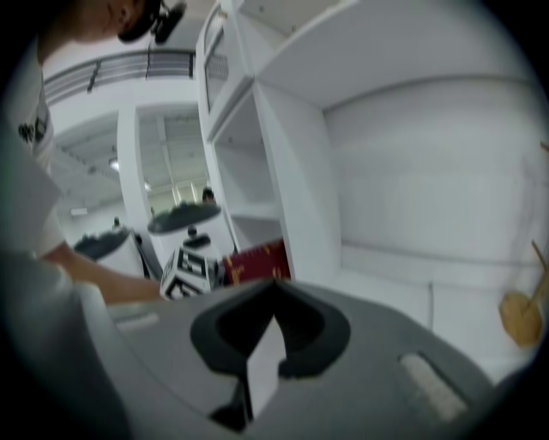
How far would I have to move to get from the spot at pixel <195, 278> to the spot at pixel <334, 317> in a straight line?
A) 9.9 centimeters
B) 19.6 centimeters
B
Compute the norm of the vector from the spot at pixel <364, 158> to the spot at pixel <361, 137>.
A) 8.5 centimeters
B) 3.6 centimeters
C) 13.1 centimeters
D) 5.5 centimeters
D
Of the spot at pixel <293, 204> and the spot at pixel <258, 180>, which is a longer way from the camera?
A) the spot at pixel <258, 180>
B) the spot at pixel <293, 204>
A
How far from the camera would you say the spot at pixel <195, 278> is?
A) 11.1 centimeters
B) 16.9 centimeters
B
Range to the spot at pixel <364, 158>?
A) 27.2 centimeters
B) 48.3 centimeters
A
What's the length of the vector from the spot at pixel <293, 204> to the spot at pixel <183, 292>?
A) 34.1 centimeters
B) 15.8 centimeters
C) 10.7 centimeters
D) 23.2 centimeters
D
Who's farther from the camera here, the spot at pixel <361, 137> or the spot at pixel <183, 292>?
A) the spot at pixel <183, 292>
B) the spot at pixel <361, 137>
B
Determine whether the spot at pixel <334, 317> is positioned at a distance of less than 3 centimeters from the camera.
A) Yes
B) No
B
